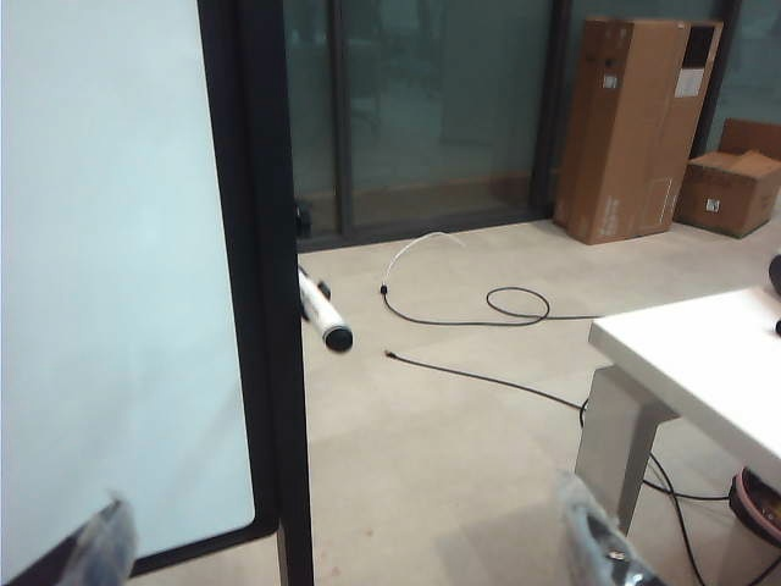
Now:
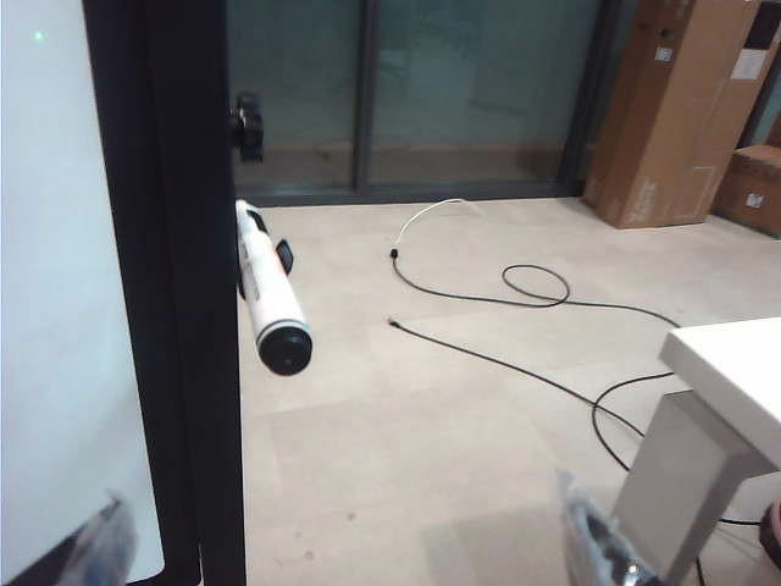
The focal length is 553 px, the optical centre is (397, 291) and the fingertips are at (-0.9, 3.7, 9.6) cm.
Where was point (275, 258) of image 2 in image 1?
[320, 292]
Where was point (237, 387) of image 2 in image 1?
[303, 382]
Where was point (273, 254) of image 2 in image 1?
[318, 290]
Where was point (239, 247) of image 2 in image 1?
[299, 287]
